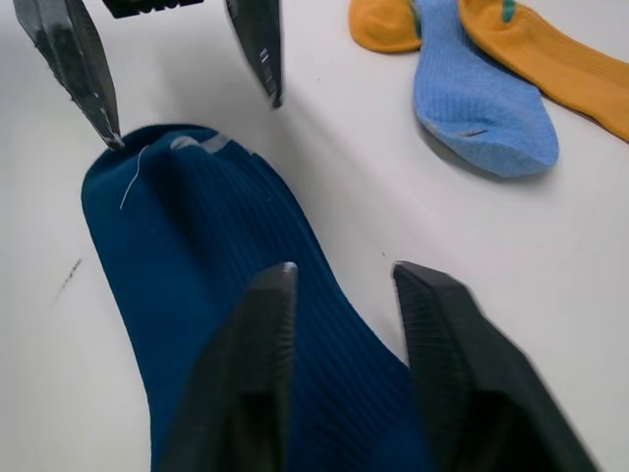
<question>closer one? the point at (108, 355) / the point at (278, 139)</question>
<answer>The point at (108, 355).</answer>
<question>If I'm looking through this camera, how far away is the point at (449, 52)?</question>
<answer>Its depth is about 0.255 meters.</answer>
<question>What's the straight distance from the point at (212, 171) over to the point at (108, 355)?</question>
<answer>I get 0.082 meters.</answer>
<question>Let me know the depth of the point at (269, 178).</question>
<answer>Roughly 0.180 meters.</answer>
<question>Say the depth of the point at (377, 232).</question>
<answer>Approximately 0.172 meters.</answer>
